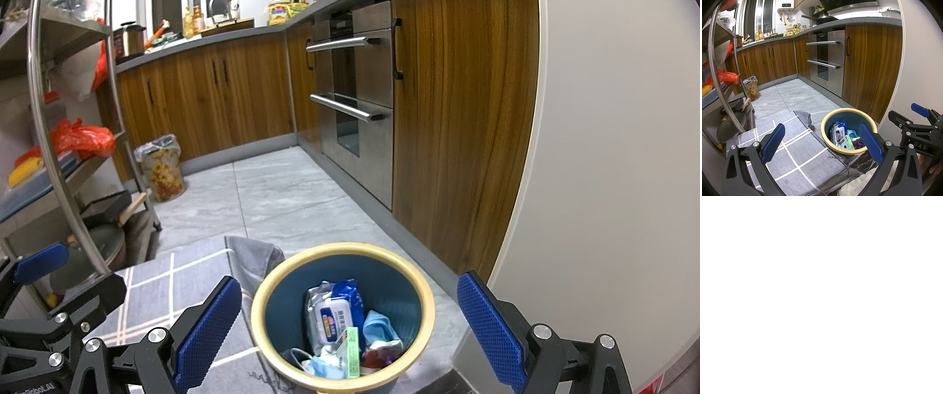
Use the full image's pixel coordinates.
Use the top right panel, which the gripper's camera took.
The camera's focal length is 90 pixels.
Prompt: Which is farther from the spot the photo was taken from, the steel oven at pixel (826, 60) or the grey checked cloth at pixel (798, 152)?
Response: The steel oven.

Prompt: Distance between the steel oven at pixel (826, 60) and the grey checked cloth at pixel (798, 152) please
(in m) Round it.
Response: 0.79 m.

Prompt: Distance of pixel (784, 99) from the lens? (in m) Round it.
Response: 1.09 m.

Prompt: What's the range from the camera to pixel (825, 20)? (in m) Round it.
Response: 0.84 m.

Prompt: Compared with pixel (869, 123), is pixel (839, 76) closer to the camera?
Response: No.

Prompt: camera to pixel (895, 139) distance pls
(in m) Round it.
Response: 0.37 m.

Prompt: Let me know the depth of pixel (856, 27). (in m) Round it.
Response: 0.44 m.

